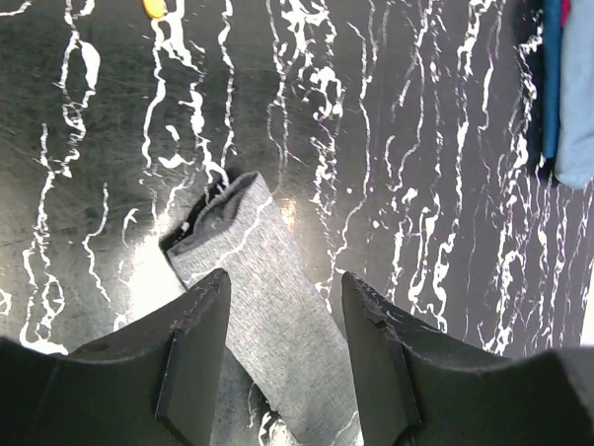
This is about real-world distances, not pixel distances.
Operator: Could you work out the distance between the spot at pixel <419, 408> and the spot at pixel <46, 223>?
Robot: About 25.3 cm
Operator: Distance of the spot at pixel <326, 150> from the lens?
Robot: About 34.2 cm
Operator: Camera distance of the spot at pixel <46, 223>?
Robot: About 24.0 cm
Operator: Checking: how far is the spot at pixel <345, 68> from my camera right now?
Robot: About 34.1 cm
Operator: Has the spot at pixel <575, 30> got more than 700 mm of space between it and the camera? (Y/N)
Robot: N
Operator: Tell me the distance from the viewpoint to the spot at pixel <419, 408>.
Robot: About 6.3 cm
